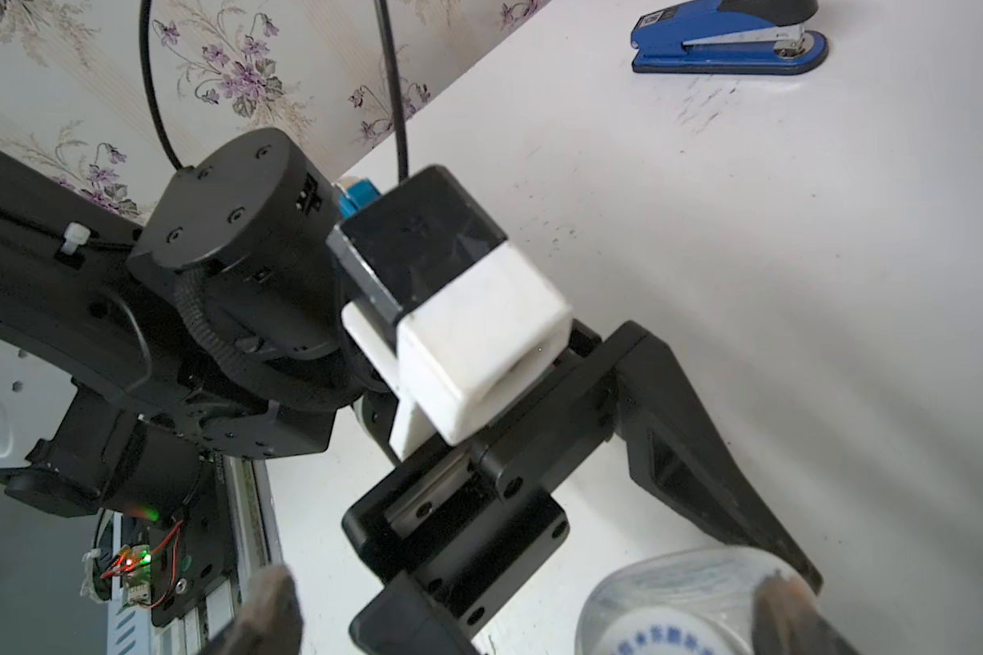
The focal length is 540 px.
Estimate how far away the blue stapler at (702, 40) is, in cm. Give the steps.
Real size ≈ 13.7 cm
Opposite edges: (637, 54), (807, 20)
Apparent size = √((807 − 637)² + (54 − 20)²) = 173 px
Distance from the camera = focal length × real size / apparent size = 540 × 13.7 / 173 = 42.8 cm
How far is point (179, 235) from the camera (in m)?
0.18
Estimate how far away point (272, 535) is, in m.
0.40
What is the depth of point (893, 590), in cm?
24.0
